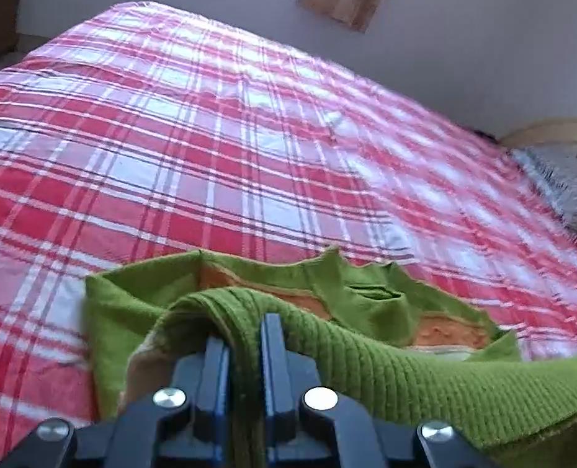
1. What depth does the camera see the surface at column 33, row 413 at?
6 in
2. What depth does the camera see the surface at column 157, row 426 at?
3 in
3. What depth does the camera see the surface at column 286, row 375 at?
4 in
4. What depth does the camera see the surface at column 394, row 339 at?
13 in
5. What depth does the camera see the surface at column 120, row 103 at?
17 in
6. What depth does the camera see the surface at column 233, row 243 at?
14 in
